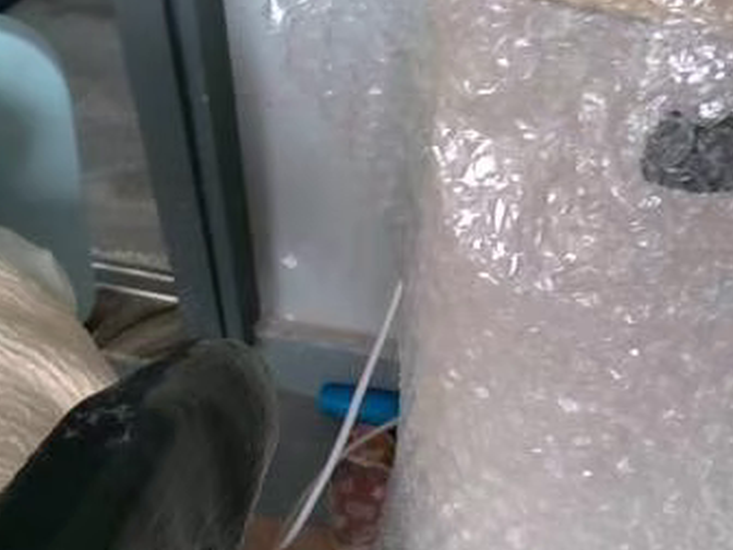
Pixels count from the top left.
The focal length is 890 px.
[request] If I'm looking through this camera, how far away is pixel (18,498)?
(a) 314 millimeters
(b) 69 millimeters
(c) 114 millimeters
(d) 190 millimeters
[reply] (b) 69 millimeters
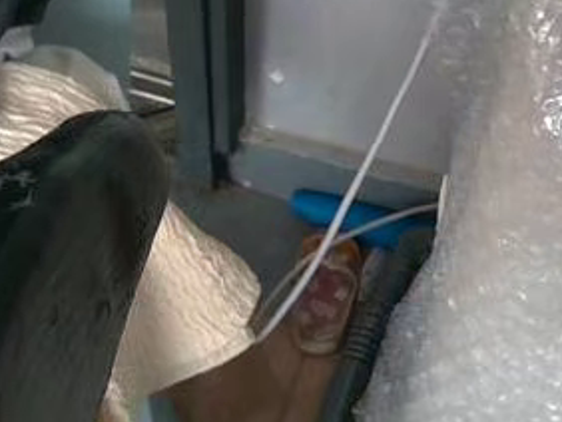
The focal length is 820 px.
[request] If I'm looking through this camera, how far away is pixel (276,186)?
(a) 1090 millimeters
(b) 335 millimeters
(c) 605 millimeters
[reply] (a) 1090 millimeters
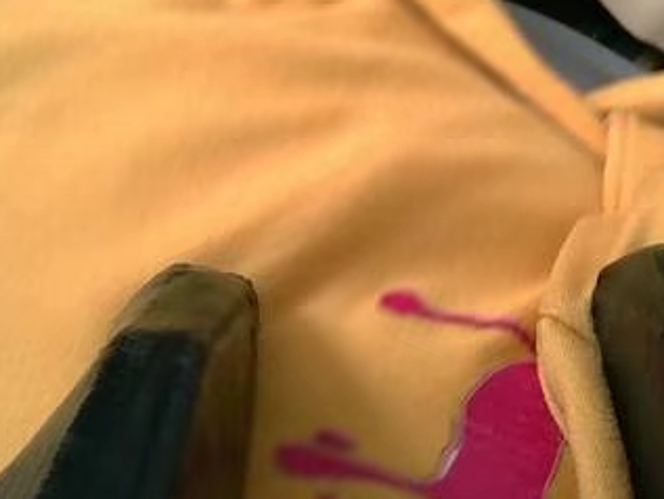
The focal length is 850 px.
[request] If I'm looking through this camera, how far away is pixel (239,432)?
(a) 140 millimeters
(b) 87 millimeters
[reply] (b) 87 millimeters
